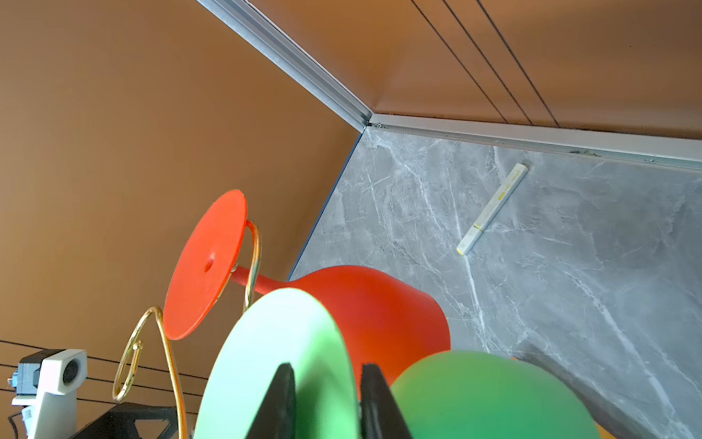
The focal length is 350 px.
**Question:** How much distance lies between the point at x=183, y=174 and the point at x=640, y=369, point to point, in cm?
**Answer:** approx. 65.2 centimetres

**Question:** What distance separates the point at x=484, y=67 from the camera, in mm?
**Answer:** approx. 430 millimetres

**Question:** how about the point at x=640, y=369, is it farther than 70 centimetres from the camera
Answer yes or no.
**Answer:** no

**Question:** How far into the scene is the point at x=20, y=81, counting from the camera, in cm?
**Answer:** approx. 45.8 centimetres

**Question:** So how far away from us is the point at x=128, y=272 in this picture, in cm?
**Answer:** approx. 61.4 centimetres

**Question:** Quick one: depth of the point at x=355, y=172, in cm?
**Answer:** approx. 70.4 centimetres

